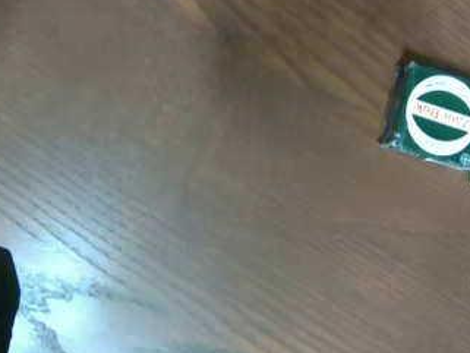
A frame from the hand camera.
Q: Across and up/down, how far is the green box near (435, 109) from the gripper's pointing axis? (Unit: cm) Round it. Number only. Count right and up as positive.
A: [13, -7]
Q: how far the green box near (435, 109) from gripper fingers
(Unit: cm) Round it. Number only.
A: 27
